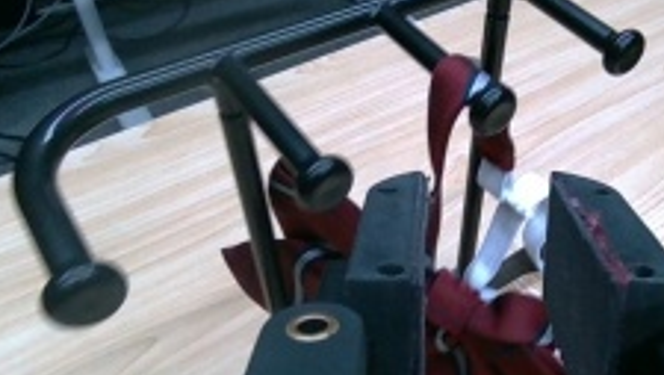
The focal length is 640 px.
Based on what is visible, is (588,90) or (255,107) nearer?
(255,107)

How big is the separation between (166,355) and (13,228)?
13.9 cm

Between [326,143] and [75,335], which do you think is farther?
[326,143]

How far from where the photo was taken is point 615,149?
401 millimetres

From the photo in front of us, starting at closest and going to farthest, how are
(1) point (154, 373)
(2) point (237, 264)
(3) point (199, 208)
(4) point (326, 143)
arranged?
1. (2) point (237, 264)
2. (1) point (154, 373)
3. (3) point (199, 208)
4. (4) point (326, 143)

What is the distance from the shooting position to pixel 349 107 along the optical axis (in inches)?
17.97

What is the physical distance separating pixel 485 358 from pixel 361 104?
0.934 ft

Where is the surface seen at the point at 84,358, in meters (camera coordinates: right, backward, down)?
(-0.118, -0.328, 0.083)

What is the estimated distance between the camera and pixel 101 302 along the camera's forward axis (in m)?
0.12

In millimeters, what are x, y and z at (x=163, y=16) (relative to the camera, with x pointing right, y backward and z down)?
(-458, -1873, -478)

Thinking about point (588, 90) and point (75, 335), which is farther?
point (588, 90)

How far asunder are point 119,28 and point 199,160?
155.0 cm

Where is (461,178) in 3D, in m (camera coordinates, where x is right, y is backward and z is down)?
(0.082, -0.393, -0.006)

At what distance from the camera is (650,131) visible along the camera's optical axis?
1.348 ft

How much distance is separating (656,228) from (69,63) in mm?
1666

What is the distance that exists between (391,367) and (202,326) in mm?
273

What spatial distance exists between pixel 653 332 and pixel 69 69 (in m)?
1.82

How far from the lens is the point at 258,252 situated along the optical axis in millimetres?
210

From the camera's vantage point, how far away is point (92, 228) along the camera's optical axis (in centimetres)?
39.2

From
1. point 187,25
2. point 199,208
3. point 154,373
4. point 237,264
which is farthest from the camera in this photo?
point 187,25

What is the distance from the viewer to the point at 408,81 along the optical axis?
0.47 meters

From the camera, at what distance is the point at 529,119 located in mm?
431

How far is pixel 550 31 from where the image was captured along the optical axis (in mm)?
513
